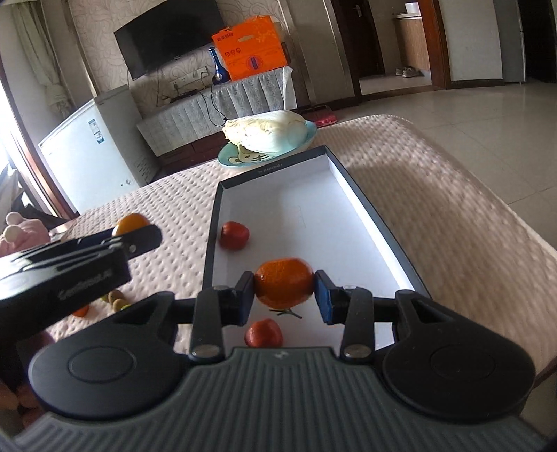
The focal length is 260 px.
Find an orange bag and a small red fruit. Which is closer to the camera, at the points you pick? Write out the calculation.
Orange bag: pixel (250, 47), depth ~ 143.3 cm
Small red fruit: pixel (235, 234), depth ~ 30.0 cm
Comparison: 30.0 < 143.3
Closer to the camera: small red fruit
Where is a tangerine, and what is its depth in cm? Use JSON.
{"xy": [283, 281], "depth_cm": 12.6}
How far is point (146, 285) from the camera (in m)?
0.32
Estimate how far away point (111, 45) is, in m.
1.59
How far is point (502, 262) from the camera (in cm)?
18.1
